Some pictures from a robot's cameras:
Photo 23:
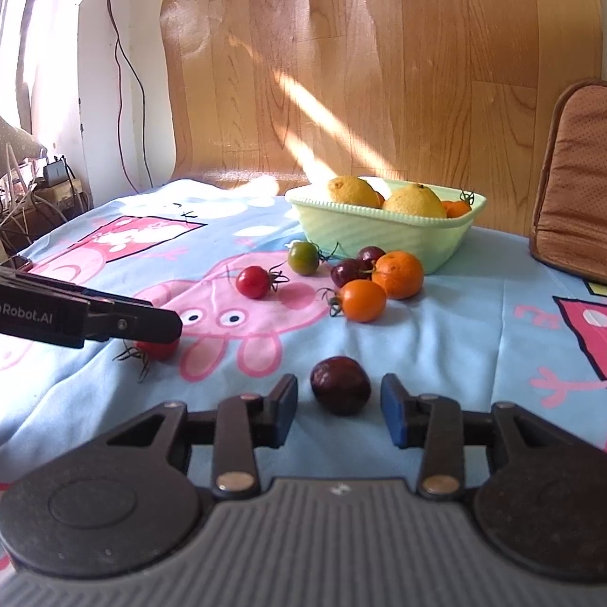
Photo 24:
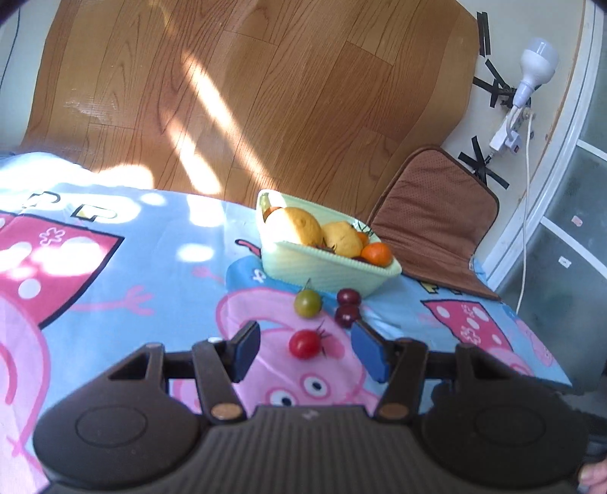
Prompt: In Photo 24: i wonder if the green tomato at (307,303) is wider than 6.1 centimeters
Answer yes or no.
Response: no

